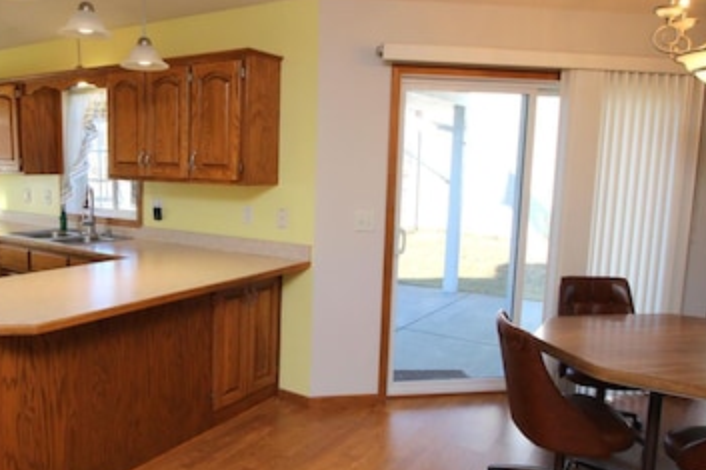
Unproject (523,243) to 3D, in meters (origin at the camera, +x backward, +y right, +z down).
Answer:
(-3.98, 1.05, 0.06)

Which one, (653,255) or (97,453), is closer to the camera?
(97,453)

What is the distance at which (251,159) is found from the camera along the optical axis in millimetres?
3435

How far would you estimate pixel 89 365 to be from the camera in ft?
7.93

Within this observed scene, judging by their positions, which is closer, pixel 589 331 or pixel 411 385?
pixel 589 331

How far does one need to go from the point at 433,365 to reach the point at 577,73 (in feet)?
6.71

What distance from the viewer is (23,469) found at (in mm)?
2143

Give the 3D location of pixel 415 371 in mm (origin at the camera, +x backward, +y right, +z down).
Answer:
(-4053, 390, 916)

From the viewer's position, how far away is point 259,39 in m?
3.65

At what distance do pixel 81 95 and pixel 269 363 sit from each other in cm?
272

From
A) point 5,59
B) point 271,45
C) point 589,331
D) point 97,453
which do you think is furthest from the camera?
point 5,59

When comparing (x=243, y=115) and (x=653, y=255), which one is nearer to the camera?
(x=243, y=115)

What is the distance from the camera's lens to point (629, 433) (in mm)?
2603

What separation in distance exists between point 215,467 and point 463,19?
285 cm

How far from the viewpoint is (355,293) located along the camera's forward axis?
12.1 feet

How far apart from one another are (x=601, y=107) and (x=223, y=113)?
227 cm

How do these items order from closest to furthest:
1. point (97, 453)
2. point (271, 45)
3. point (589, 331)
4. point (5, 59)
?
point (97, 453) < point (589, 331) < point (271, 45) < point (5, 59)

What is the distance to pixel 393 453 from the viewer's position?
3.13 m

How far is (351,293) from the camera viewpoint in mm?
3670

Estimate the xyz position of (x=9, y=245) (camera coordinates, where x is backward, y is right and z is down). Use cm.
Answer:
(-409, -259, 7)

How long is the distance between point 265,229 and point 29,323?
194 cm

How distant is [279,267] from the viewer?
3.37 metres

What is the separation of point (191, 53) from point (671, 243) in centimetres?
332
